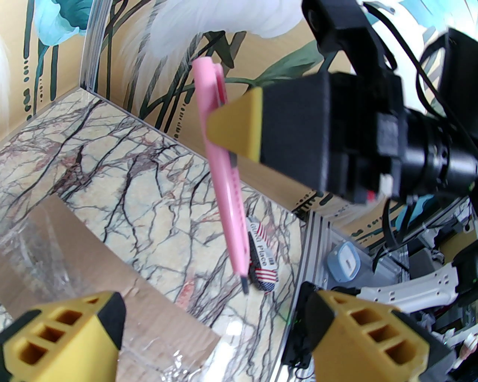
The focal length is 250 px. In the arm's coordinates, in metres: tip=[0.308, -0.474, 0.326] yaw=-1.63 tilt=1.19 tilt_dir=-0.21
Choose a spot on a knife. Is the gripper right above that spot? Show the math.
Knife: pixel (223, 187)
Spot straight below the gripper: (151, 327)
Error right in the picture: about 0.017 m
Error up in the picture: about 0.069 m
Picture right, in the arm's axes = (cos(yaw), sin(yaw)) = (cos(-1.63), sin(-1.63)) = (-0.059, -0.998)
Picture up, in the arm's axes = (-sin(yaw), cos(yaw)) = (0.998, -0.059)
Move = error right * picture right + error up * picture up = 0.017 * (-0.059, -0.998) + 0.069 * (0.998, -0.059) = (0.068, -0.021) m
Target = tip + move = (0.308, -0.474) + (0.068, -0.021) = (0.376, -0.495) m
Distance to move = sqrt(0.068^2 + (-0.021)^2) = 0.071 m
Lined up (within 0.02 m)? 0.071 >= 0.02, so no
